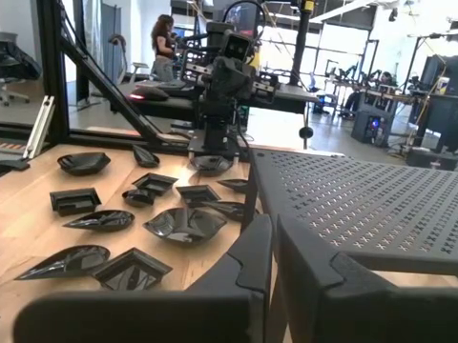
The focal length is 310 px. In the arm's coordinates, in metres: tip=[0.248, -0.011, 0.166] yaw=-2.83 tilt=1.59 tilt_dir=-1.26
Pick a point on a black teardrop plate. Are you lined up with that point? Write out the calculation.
Black teardrop plate: pixel (105, 220)
Where the gripper would land if lowered straight down: (252, 338)
Gap right in the picture ≈ -0.177 m
Gap up in the picture ≈ 0.278 m
Picture right, in the arm's axes = (cos(yaw), sin(yaw)) = (cos(-2.83), sin(-2.83)) = (-0.952, -0.307)
Picture up, in the arm's axes = (-sin(yaw), cos(yaw)) = (0.307, -0.952)
Move = gap right × picture right + gap up × picture up = -0.177 × (-0.952, -0.307) + 0.278 × (0.307, -0.952) = (0.254, -0.210) m
New position = tip + move = (0.248, -0.011) + (0.254, -0.210) = (0.502, -0.221) m
Distance to move = √(0.254² + (-0.210)²) = 0.330 m
Lined up (within 0.02 m)? 0.330 ≥ 0.02, so no
